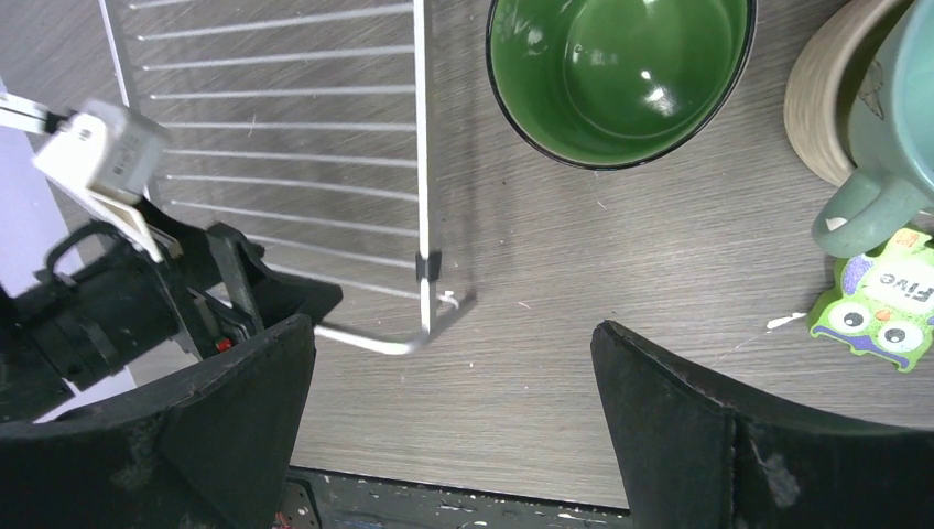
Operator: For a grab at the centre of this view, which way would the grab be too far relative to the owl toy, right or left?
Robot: left
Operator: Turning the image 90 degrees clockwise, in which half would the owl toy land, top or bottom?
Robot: bottom
